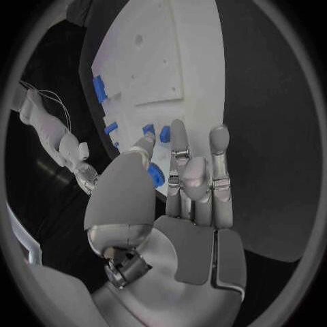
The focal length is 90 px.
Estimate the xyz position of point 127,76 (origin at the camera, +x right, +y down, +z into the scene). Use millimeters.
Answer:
(-69, -130, 136)

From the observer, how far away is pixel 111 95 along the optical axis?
18.5 centimetres

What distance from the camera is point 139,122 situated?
184mm

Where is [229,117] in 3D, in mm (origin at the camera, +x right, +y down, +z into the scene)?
(77, -44, 90)

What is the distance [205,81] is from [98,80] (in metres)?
0.267

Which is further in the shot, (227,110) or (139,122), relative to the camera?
(139,122)

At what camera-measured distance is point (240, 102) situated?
72mm

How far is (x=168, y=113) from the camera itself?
131 millimetres

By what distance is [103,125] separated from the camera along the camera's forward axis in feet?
1.348

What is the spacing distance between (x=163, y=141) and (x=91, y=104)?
1.816ft

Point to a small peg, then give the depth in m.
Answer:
[163,133], 0.134 m

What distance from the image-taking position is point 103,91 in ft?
0.634

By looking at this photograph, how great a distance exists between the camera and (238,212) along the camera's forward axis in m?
0.143

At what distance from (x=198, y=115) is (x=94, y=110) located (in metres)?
0.566

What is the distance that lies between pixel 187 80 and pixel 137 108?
113 mm

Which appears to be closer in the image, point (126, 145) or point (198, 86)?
point (198, 86)

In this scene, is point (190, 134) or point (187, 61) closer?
point (187, 61)

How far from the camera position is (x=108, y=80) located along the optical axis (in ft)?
0.554
